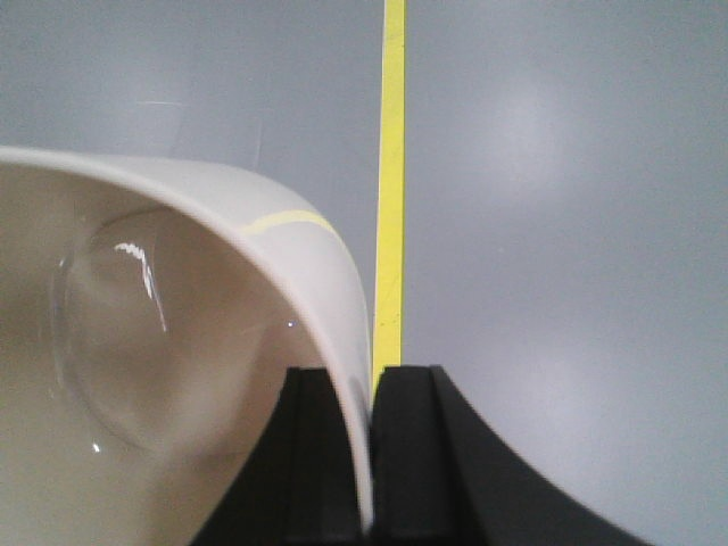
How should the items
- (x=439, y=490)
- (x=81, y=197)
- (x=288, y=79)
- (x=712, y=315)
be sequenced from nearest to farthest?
(x=439, y=490) → (x=81, y=197) → (x=712, y=315) → (x=288, y=79)

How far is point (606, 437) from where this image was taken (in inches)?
38.16

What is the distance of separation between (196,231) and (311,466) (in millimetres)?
105

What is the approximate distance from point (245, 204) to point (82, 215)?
77 mm

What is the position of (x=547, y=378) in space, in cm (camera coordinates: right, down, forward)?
(33.8, 22.8, 103.8)

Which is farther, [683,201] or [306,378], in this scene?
[683,201]

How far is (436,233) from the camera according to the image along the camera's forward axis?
4.018ft

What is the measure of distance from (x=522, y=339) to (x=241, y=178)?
1.019 meters

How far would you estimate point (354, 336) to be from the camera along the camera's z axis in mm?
109

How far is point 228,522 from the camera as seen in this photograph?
70 mm

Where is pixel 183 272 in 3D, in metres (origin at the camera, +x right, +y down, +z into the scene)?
(-0.058, 0.006, 0.181)

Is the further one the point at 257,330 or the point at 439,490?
the point at 257,330

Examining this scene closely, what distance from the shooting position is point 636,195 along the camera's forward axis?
52.17 inches

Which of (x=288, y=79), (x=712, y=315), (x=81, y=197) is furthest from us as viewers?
(x=288, y=79)

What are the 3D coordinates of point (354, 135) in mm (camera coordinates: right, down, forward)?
(-22, -290, 1379)

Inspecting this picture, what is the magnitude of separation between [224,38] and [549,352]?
131.4 centimetres

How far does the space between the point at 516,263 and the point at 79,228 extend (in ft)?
3.789

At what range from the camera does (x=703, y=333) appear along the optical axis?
92.8 cm

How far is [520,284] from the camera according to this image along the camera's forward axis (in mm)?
1182

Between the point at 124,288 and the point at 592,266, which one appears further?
the point at 592,266

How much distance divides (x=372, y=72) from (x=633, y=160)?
0.723 m

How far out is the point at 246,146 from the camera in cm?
155.6

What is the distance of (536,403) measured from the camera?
1.000m
